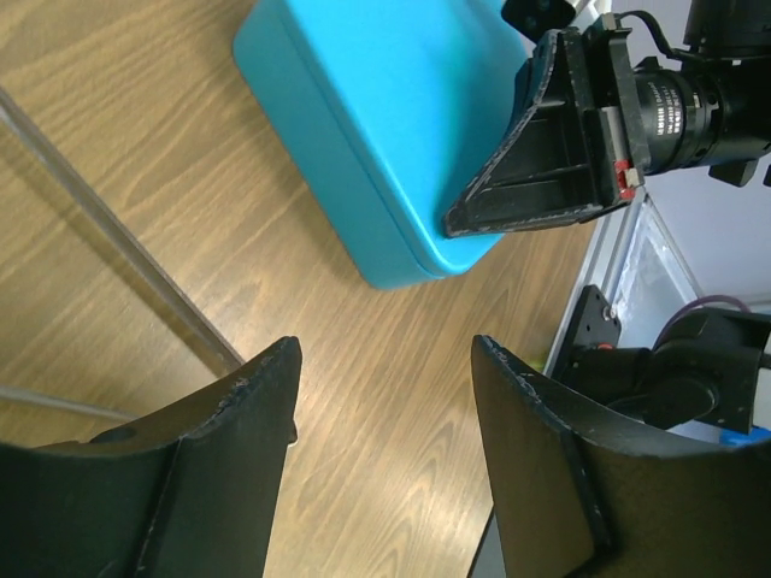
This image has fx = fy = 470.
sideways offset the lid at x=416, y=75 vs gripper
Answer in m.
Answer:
Right by 0.018 m
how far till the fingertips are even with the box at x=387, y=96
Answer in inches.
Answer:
6.2 in
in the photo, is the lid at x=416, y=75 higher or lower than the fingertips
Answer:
Higher
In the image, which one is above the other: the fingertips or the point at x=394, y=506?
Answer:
The fingertips
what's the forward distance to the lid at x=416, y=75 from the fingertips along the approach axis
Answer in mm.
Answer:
181 mm
